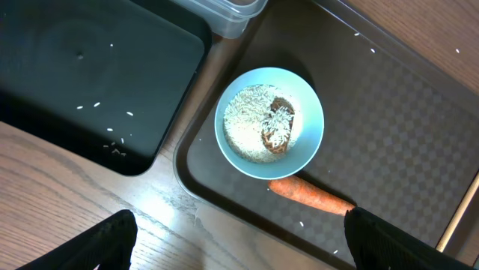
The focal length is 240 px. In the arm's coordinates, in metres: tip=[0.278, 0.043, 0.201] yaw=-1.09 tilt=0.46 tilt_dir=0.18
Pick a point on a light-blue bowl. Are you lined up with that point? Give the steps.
Light-blue bowl: pixel (273, 76)
Going straight down, the gripper lands at: (216, 158)
Gap right in the picture ≈ 0.063 m
Gap up in the picture ≈ 0.098 m
Picture right, in the arm's axes = (cos(yaw), sin(yaw)) = (cos(-1.09), sin(-1.09)) = (0.462, -0.887)
Picture up, in the arm's axes = (-sin(yaw), cos(yaw)) = (0.887, 0.462)
Move = gap right × picture right + gap up × picture up = 0.063 × (0.462, -0.887) + 0.098 × (0.887, 0.462) = (0.116, -0.011) m
Target = tip + move = (0.278, 0.043) + (0.116, -0.011) = (0.394, 0.032) m
Length of the move = √(0.116² + (-0.011)²) = 0.117 m
Lined up (within 0.02 m)? 0.117 ≥ 0.02, so no
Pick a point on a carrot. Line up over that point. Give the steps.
Carrot: pixel (290, 187)
Going straight down, the gripper lands at: (216, 158)
Gap right in the picture ≈ 0.085 m
Gap up in the picture ≈ -0.031 m
Picture right, in the arm's axes = (cos(yaw), sin(yaw)) = (cos(-1.09), sin(-1.09)) = (0.462, -0.887)
Picture up, in the arm's axes = (-sin(yaw), cos(yaw)) = (0.887, 0.462)
Move = gap right × picture right + gap up × picture up = 0.085 × (0.462, -0.887) + (-0.031) × (0.887, 0.462) = (0.012, -0.090) m
Target = tip + move = (0.278, 0.043) + (0.012, -0.090) = (0.290, -0.047) m
Length of the move = √(0.012² + (-0.090)²) = 0.091 m
Lined up before moving (within 0.02 m)? 0.091 ≥ 0.02, so no
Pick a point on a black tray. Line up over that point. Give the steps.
Black tray: pixel (394, 160)
Going straight down, the gripper lands at: (216, 158)
Gap right in the picture ≈ 0.245 m
Gap up in the picture ≈ -0.005 m
Picture right, in the arm's axes = (cos(yaw), sin(yaw)) = (cos(-1.09), sin(-1.09)) = (0.462, -0.887)
Picture up, in the arm's axes = (-sin(yaw), cos(yaw)) = (0.887, 0.462)
Move = gap right × picture right + gap up × picture up = 0.245 × (0.462, -0.887) + (-0.005) × (0.887, 0.462) = (0.109, -0.220) m
Target = tip + move = (0.278, 0.043) + (0.109, -0.220) = (0.387, -0.177) m
Length of the move = √(0.109² + (-0.220)²) = 0.246 m
Lined up before moving (within 0.02 m)? 0.246 ≥ 0.02, so no
